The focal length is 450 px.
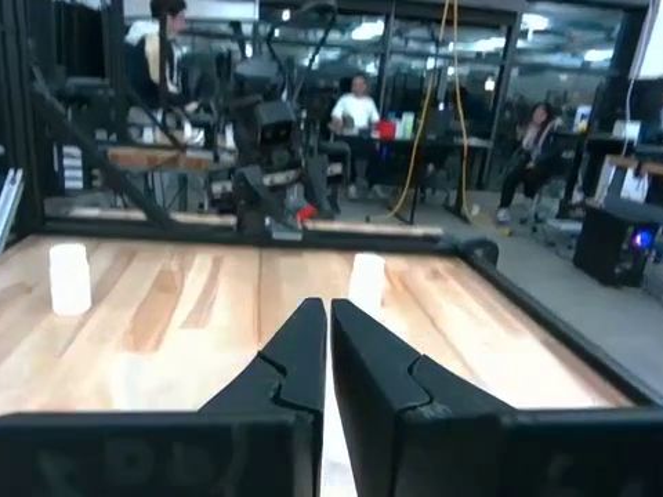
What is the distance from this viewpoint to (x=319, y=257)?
2.446 feet

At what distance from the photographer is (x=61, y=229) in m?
0.71

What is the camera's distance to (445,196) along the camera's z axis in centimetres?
463.5

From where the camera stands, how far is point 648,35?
165.88 inches

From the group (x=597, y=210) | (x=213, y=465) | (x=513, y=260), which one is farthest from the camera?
(x=513, y=260)

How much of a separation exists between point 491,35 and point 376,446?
15.923ft

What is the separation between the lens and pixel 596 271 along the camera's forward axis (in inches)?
137.98

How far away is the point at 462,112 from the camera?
13.782 ft

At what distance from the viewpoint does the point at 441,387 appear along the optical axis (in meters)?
0.07

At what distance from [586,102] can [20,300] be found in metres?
4.85

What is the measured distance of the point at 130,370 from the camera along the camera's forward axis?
1.316ft

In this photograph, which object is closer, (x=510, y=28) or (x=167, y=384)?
(x=167, y=384)

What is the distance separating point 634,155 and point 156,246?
4185 mm

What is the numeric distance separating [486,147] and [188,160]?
3.54 meters

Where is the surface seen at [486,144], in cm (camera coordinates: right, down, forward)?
(148.8, -100.7, 447.9)

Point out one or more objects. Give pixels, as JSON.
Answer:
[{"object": "table", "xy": [328, 347]}]

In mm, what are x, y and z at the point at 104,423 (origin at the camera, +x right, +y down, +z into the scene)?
(-17, 13, 32)

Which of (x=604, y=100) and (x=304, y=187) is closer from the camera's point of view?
(x=304, y=187)
